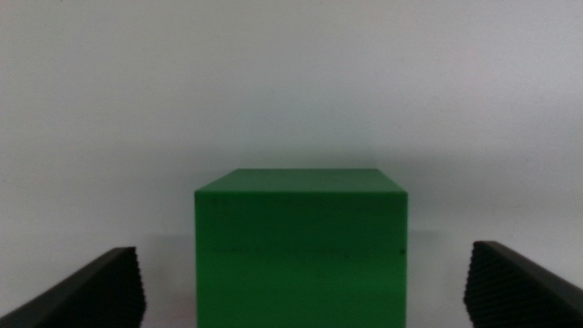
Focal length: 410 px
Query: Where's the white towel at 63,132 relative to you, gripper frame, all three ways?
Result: I don't see the white towel anywhere in the frame.
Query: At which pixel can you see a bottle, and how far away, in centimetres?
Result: This photo doesn't show any bottle.
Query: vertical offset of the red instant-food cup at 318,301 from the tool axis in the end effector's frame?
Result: I don't see the red instant-food cup anywhere in the frame.
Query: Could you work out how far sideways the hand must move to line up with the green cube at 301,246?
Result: Estimate: 0.3 cm left.
